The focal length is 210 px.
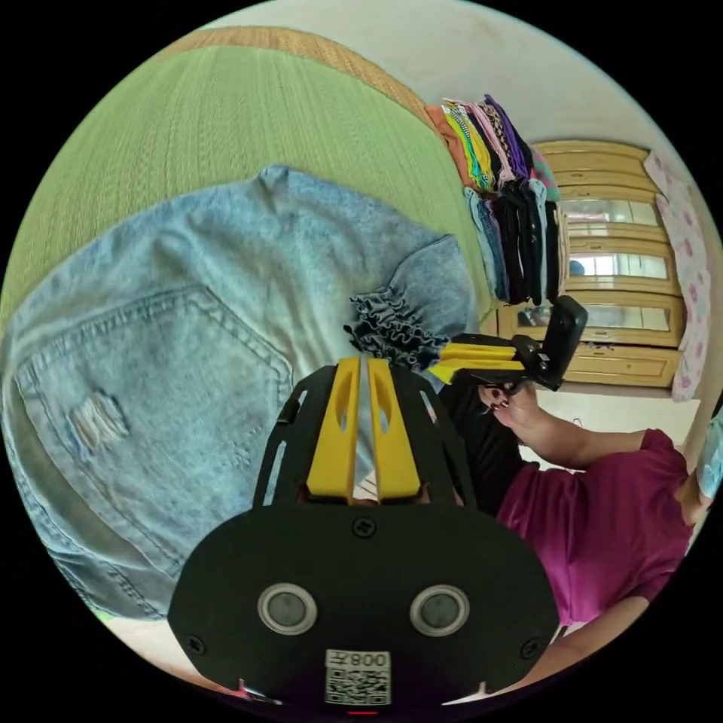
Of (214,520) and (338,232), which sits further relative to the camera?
(338,232)

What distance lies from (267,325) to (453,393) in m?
0.885

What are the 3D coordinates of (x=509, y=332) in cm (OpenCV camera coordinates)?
(177.7, -45.5, 222.2)

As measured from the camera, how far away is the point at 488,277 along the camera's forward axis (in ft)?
3.767

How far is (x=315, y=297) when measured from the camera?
1.085ft

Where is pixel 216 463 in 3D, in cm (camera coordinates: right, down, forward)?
(-19.2, 12.2, 21.9)

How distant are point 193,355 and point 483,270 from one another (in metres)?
1.420

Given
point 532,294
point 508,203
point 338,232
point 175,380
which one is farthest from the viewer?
point 532,294

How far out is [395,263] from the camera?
1.514 ft

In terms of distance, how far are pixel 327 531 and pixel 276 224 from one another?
0.352 m

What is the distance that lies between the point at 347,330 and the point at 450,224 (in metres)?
0.794

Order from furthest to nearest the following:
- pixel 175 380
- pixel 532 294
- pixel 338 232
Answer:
pixel 532 294 > pixel 338 232 > pixel 175 380

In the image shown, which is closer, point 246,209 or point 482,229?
point 246,209

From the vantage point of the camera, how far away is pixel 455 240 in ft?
1.859

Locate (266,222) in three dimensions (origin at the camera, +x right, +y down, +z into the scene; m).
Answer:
(-0.140, -0.210, 0.241)

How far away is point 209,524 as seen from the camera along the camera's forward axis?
7.75 inches

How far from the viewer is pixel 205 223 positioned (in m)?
0.177

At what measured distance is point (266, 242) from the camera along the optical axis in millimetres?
257

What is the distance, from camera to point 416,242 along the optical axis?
1.702ft

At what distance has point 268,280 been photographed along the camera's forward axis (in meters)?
0.265

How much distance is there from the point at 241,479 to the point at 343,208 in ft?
1.605

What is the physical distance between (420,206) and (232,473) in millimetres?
856
